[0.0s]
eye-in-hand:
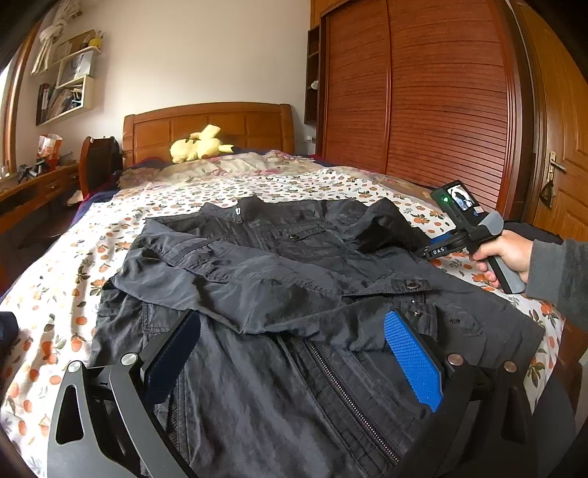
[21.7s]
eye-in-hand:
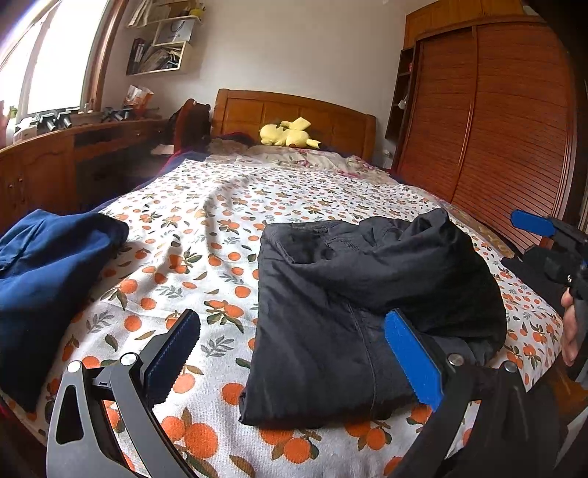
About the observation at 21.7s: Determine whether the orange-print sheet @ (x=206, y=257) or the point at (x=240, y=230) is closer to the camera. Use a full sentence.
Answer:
Out of the orange-print sheet @ (x=206, y=257) and the point at (x=240, y=230), closest to the camera is the orange-print sheet @ (x=206, y=257).
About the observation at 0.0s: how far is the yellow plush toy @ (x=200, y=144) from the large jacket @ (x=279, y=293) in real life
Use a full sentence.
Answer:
Taking depth into account, the large jacket @ (x=279, y=293) and the yellow plush toy @ (x=200, y=144) are 1602 mm apart.
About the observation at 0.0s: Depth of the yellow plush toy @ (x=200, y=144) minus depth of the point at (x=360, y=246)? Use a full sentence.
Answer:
From the viewpoint, the yellow plush toy @ (x=200, y=144) is farther than the point at (x=360, y=246) by approximately 1062 mm.
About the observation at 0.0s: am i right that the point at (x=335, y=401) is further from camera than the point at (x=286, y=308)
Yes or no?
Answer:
No
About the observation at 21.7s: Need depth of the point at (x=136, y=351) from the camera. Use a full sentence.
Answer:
The z-distance from the camera to the point at (x=136, y=351) is 159 mm.
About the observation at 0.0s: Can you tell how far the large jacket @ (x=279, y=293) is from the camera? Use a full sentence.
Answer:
The z-distance from the camera to the large jacket @ (x=279, y=293) is 253 mm.
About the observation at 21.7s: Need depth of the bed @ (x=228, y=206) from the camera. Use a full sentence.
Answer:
The bed @ (x=228, y=206) is at a depth of 545 mm.
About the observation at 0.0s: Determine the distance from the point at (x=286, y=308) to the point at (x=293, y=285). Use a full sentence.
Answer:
distance from the point at (x=286, y=308) to the point at (x=293, y=285) is roughly 44 mm
